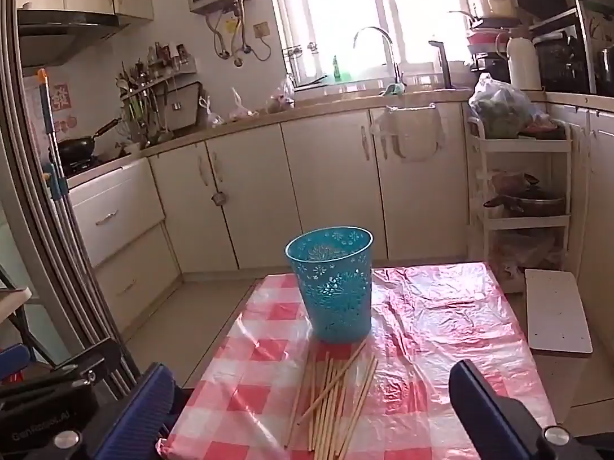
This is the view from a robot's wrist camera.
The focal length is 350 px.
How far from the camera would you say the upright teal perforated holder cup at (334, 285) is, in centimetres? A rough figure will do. That's 50 centimetres.
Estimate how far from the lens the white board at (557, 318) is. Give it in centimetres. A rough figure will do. Approximately 70 centimetres.
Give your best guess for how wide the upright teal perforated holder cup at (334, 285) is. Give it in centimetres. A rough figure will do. 11 centimetres
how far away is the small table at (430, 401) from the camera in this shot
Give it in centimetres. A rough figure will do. Close to 41 centimetres.
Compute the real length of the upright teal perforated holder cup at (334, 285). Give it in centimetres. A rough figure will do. About 20 centimetres, I think.
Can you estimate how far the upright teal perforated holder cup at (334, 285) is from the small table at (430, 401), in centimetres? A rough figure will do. That's roughly 21 centimetres.
